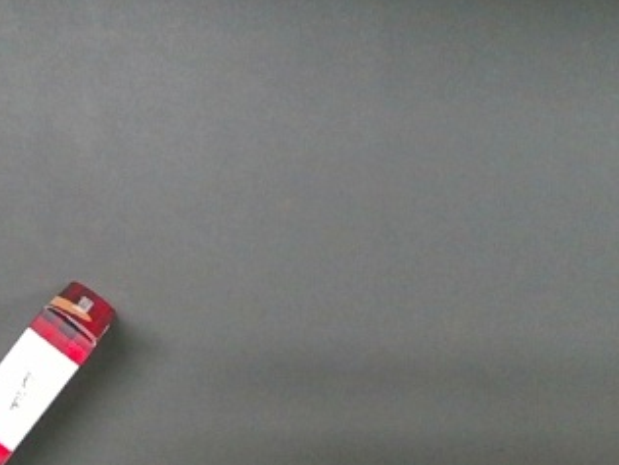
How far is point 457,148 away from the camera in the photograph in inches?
22.02

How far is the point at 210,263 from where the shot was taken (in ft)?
1.77

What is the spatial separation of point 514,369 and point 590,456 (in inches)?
3.60

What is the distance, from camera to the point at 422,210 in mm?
559

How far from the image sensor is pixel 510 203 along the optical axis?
56.8 centimetres

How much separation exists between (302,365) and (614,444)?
243 mm

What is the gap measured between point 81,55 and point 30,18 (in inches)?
1.69

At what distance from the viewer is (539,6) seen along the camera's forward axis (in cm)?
56.0

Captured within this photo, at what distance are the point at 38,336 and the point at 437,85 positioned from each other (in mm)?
322

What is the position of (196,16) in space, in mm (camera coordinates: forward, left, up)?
(528, 79, 148)

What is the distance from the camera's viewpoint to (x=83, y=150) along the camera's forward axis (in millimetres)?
523

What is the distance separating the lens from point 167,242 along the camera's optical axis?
0.54 m

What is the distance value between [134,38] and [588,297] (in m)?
0.38

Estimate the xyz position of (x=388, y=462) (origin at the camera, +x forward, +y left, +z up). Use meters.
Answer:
(0.573, -0.059, -0.172)

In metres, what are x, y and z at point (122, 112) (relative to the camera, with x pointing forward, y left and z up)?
(0.525, 0.131, 0.084)

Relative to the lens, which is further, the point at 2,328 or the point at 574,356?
the point at 574,356

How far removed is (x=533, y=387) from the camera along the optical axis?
583 mm

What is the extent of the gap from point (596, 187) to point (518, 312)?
0.10 meters

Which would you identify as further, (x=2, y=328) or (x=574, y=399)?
(x=574, y=399)

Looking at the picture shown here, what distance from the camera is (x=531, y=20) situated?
0.56m
